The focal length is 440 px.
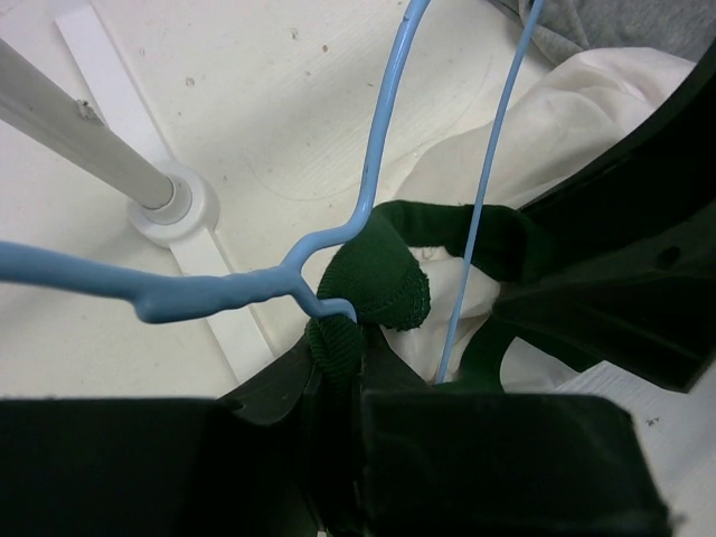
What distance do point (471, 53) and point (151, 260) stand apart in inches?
11.54

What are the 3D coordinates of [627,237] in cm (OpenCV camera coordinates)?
(12.6, -1.7, 20.4)

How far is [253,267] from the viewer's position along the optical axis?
0.324 meters

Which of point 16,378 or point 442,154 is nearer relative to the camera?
point 442,154

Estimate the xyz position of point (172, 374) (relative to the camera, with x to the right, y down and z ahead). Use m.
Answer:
(-0.137, 0.072, 0.316)

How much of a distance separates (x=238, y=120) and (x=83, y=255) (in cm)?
15.5

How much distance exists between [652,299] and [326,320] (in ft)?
0.349

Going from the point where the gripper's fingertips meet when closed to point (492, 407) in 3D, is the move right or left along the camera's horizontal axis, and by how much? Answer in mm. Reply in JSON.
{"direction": "right", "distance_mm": 16}

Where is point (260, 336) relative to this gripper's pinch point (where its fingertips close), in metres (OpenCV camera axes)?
(-0.064, 0.026, 0.153)

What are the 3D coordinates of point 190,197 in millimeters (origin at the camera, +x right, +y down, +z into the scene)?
(-117, -53, 299)

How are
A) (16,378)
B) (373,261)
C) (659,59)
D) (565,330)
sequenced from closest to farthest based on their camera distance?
(373,261), (565,330), (659,59), (16,378)

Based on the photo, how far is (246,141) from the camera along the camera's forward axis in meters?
0.334

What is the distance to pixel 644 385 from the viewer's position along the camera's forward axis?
1.031 feet

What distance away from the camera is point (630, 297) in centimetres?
14.7

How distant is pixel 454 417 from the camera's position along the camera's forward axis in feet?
0.110

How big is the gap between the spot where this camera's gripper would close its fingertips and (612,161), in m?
0.139

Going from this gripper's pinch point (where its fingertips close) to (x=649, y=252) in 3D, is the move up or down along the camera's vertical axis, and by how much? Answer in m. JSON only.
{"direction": "up", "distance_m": 0.024}

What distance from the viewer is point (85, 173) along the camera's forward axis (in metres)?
0.330

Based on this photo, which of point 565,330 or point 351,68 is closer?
point 565,330

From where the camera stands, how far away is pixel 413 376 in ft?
0.298

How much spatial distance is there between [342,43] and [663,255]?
292mm

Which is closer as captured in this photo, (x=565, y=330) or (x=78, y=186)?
(x=565, y=330)

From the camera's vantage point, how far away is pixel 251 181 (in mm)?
331

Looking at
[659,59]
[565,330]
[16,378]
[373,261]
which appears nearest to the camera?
[373,261]

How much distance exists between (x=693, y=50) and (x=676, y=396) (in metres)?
0.254

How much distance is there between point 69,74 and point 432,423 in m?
0.416

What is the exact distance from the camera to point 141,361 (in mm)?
317
